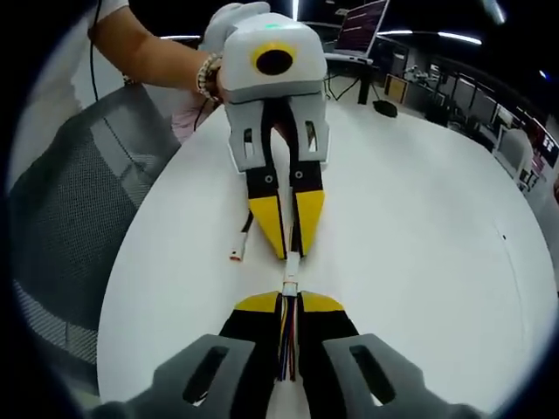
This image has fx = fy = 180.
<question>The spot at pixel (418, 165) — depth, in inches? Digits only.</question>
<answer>10.2</answer>
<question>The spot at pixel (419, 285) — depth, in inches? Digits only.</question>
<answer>5.1</answer>
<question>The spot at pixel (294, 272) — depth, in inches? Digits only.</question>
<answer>5.2</answer>
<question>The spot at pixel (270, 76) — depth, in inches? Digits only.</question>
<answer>3.9</answer>
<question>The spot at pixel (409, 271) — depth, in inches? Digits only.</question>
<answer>5.6</answer>
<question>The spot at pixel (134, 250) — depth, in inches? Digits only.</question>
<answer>6.1</answer>
